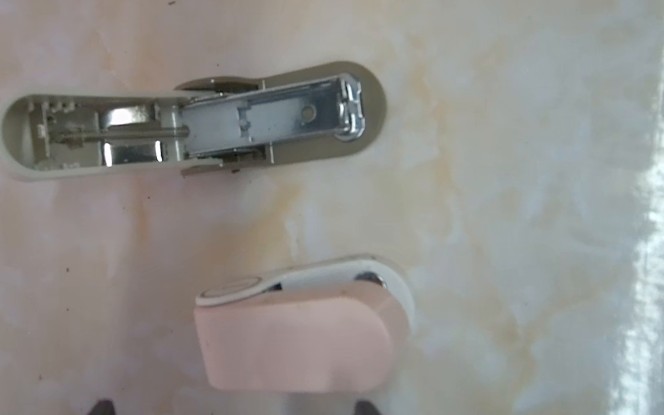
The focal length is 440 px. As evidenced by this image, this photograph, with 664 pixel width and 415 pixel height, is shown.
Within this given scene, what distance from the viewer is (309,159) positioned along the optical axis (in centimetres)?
14.0

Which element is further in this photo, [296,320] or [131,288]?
[131,288]

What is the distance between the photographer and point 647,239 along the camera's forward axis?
13.4 centimetres

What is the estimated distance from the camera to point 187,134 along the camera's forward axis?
0.427 feet

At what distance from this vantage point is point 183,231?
0.522ft

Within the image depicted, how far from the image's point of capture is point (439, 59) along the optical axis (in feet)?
0.454

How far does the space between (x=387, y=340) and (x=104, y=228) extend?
0.122m

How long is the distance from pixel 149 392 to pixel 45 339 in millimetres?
57

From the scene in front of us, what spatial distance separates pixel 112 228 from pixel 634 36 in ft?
0.574

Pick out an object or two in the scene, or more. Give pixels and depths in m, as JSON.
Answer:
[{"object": "opened stapler", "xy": [190, 119], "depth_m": 0.130}]

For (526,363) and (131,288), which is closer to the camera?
(526,363)

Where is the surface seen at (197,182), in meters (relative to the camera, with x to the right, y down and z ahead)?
(-0.050, -0.009, 0.156)

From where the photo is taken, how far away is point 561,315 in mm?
139

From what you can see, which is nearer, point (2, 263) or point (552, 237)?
point (552, 237)

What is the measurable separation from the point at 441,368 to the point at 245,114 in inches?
3.67

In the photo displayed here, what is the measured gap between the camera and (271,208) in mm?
152

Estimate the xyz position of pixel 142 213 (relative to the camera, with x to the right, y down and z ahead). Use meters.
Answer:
(-0.075, 0.003, 0.162)

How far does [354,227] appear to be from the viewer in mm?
147
